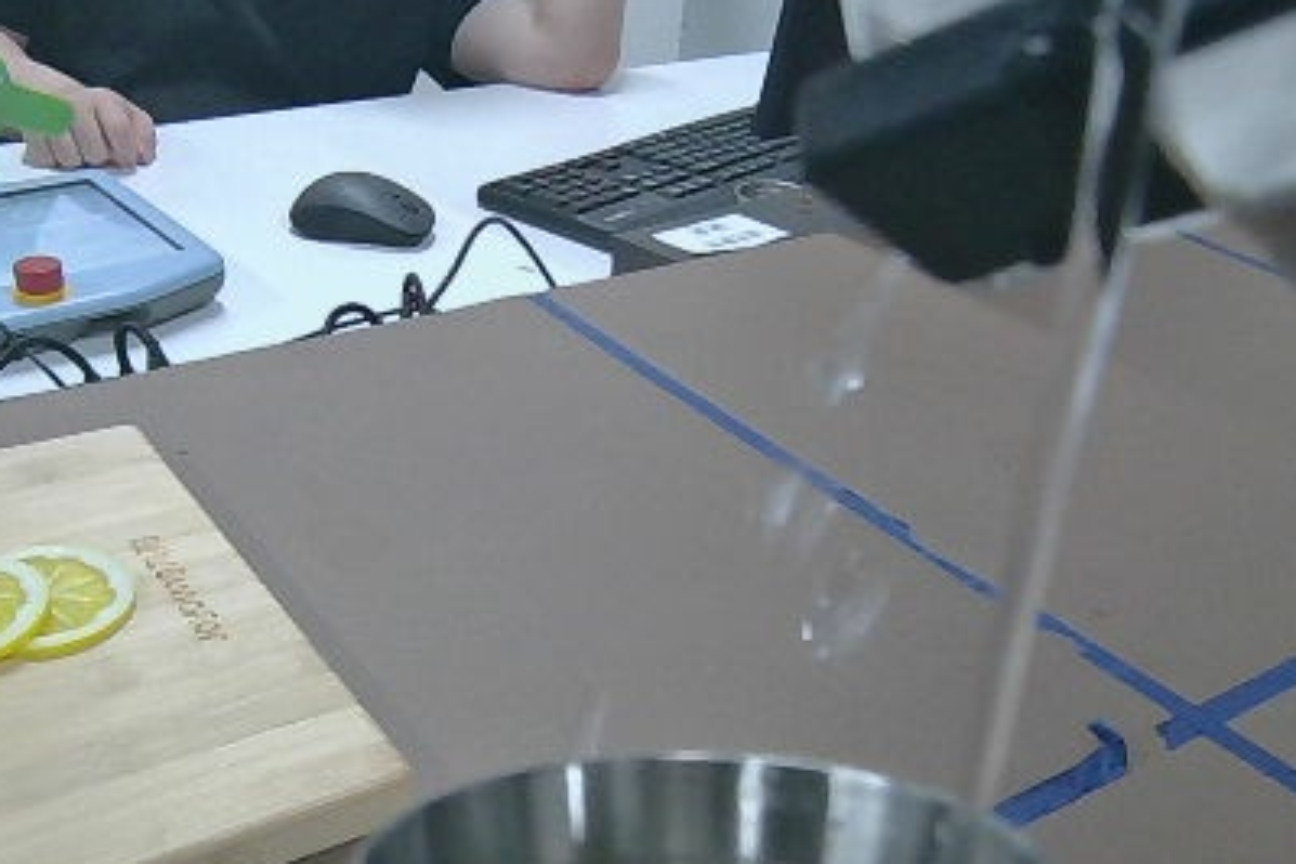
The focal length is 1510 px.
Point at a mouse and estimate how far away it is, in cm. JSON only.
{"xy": [345, 209], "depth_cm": 108.9}
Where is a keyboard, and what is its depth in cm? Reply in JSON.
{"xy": [677, 177], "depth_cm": 120.8}
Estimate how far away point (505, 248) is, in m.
1.106
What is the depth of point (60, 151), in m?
1.187
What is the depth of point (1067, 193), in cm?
10.5
